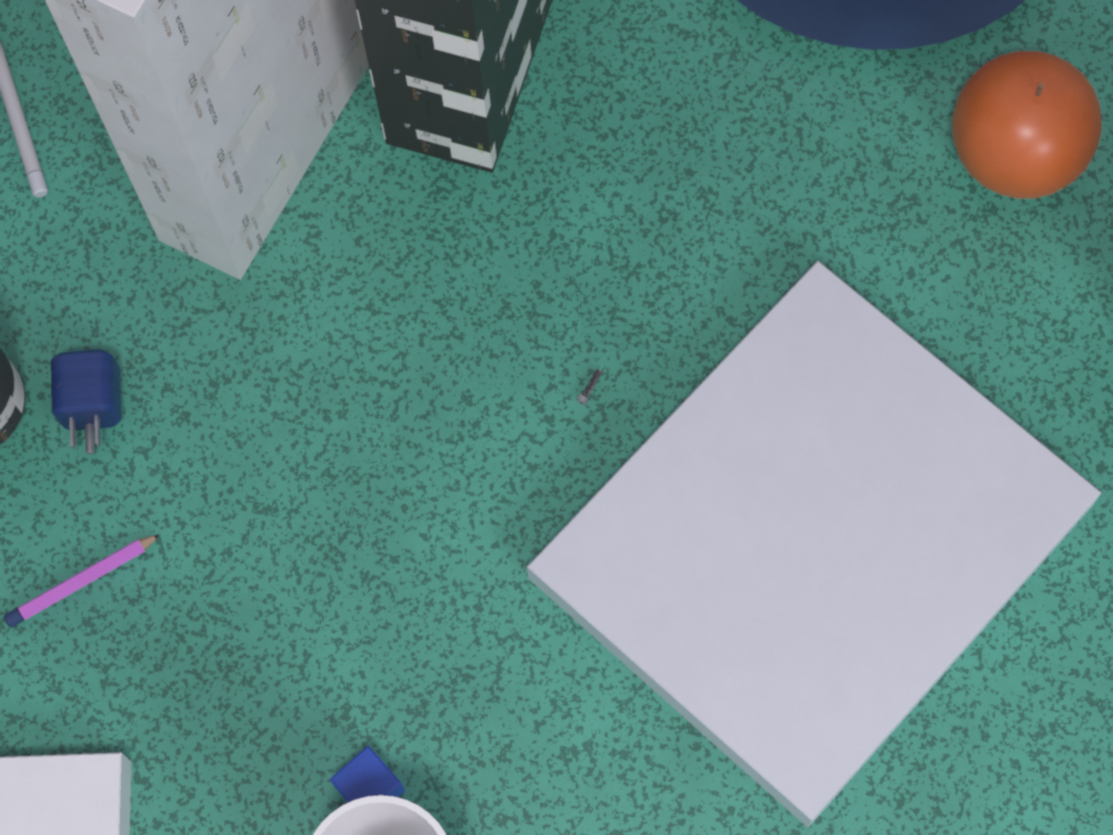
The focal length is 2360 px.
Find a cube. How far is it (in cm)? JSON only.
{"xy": [366, 777], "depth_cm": 113.3}
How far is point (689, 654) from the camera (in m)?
1.148
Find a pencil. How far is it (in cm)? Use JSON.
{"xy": [78, 581], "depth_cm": 118.6}
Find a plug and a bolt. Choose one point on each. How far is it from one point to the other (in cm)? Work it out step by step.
Plug: pixel (85, 393), depth ≈ 119.0 cm
Bolt: pixel (589, 388), depth ≈ 121.4 cm
Offset in the image plane ≈ 25.5 cm
Depth offset = 121.4 − 119.0 = 2.4 cm
Distance = √(offset in the image plane² + depth offset²) = √(25.5² + 2.4²) = 25.6 cm
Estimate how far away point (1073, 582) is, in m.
1.181
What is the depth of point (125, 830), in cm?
114.2
